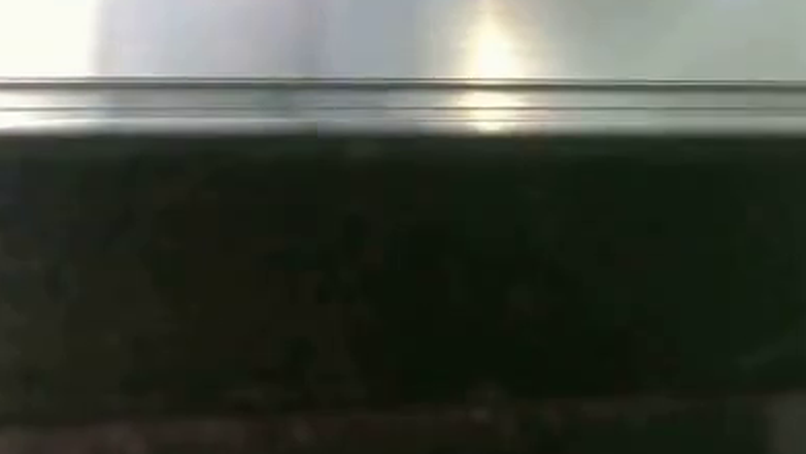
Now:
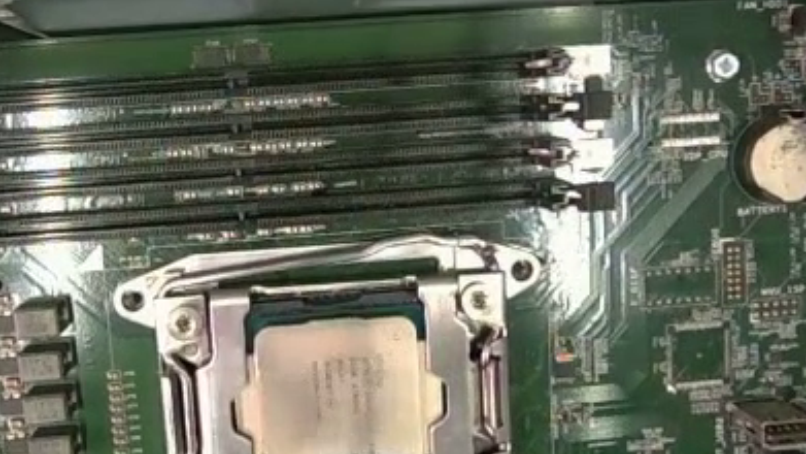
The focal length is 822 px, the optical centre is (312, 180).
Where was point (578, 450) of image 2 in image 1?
out of view
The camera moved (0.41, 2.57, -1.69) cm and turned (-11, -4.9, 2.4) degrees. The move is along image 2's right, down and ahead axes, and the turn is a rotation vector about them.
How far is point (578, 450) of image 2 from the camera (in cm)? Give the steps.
Match in image 1: out of view, so can't triangulate
Depth by eye ≈ 20.6 cm
